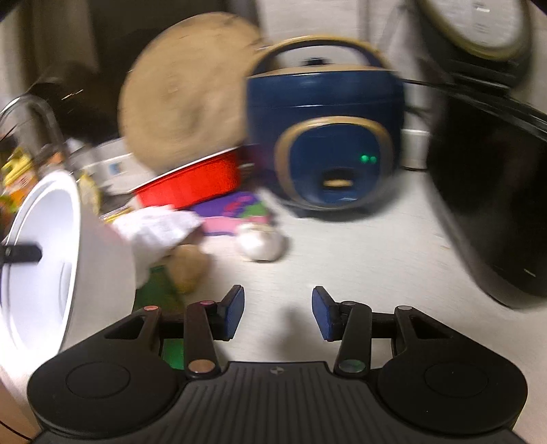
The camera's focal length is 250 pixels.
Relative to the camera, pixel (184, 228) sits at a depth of 29.7 centimetres.
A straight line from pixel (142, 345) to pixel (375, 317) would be 8.1 centimetres long.
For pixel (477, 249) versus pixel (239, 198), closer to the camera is pixel (477, 249).
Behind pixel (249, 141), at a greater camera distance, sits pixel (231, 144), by 12.3 centimetres.
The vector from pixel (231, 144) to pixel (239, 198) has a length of 13.9 centimetres.
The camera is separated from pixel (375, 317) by 8.7 centimetres.
